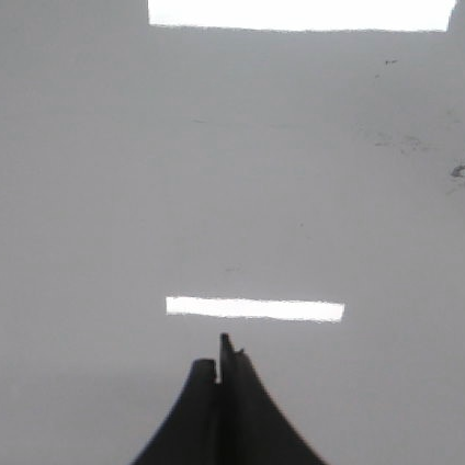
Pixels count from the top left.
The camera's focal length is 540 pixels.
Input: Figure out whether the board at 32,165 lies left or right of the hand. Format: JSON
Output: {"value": "left"}
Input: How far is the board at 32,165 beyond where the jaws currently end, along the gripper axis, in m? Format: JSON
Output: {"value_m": 0.248}
